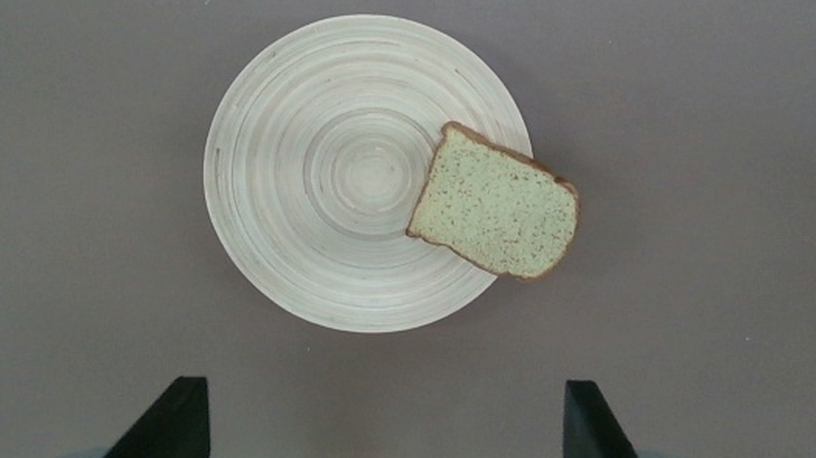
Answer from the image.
Operator: left/right distance from the fingertips to the plate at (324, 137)
Robot: Left 0.087 meters
Operator: How far must the fingertips go to be at the bread?
Robot: 0.381 meters
Operator: Relative to the claw's center line in the wrist camera, how far up or down is the plate?
Robot: Up 0.051 meters
